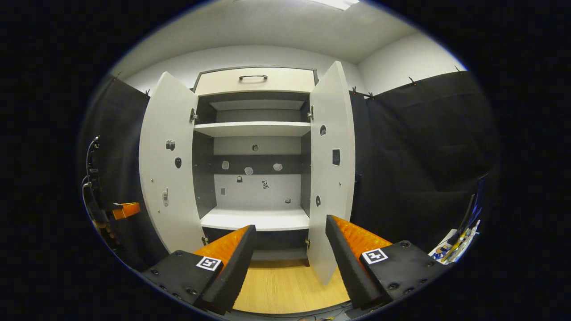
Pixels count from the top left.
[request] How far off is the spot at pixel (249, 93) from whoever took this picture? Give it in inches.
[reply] 9.0 inches
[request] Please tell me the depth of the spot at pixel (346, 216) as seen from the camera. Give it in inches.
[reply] 5.1 inches
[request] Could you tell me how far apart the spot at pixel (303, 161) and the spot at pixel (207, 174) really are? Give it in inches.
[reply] 9.2 inches
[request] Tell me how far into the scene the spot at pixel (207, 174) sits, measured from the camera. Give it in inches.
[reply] 12.0 inches
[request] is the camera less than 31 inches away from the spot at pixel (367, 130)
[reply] Yes
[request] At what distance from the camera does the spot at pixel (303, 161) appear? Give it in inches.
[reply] 13.4 inches
